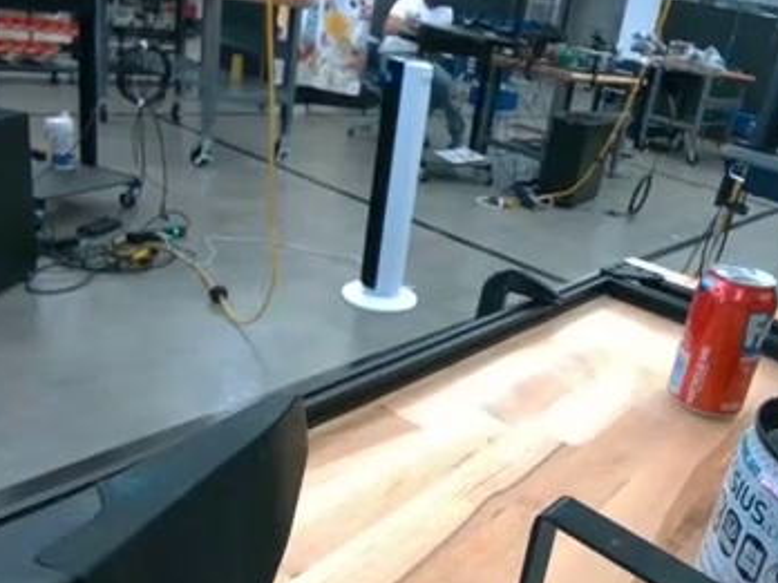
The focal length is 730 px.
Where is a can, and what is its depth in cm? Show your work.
Position in the image: (734, 304)
Edges: (702, 411), (744, 269)
Size in the image = sqrt((744 - 702)^2 + (411 - 269)^2) = 148 px
Actual size ≈ 12.6 cm
Depth = focal length * actual size / size in the image = 730 * 12.6 / 148 = 62.1 cm
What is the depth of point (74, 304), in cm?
219.3
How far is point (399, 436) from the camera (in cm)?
50.5
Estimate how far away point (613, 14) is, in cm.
490.1
